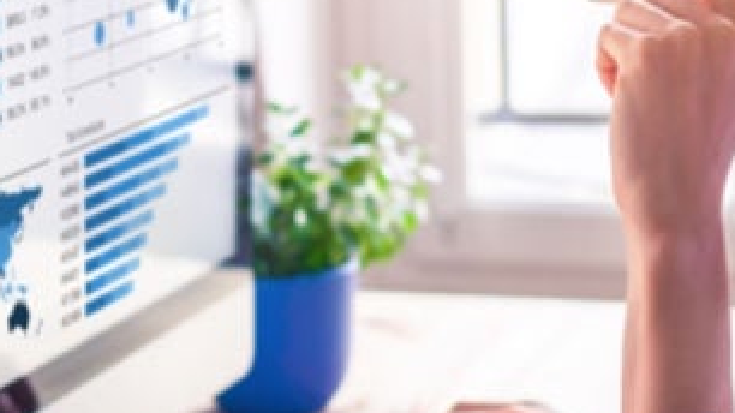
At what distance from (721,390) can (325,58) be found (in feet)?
6.41

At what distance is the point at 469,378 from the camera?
2.11 m

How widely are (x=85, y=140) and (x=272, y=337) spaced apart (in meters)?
0.41

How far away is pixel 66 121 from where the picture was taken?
5.26 feet

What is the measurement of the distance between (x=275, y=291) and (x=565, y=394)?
260 mm

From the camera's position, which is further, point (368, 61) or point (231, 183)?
point (368, 61)

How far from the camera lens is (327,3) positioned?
330 cm

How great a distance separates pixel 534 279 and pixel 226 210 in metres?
1.45

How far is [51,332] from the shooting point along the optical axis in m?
1.63

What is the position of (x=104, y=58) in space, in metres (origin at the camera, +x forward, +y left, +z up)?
(1.65, 0.18, 0.10)

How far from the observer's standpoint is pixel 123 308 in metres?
1.74

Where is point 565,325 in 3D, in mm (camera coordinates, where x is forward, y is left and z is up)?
(2275, -183, -110)

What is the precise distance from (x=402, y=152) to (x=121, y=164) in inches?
70.6

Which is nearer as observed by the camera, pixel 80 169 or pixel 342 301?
pixel 80 169

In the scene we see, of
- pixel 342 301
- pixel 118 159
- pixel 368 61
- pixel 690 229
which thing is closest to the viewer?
pixel 690 229

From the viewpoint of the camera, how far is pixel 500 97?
3488mm

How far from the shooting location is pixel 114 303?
172cm

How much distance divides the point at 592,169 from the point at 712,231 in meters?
1.96

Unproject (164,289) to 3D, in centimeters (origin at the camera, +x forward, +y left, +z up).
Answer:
(182, 15, -6)

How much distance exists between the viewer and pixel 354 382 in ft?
6.94

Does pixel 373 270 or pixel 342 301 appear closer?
pixel 342 301

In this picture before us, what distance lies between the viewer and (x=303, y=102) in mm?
3202

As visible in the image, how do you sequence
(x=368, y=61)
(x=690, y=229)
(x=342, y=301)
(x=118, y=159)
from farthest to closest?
(x=368, y=61)
(x=342, y=301)
(x=118, y=159)
(x=690, y=229)
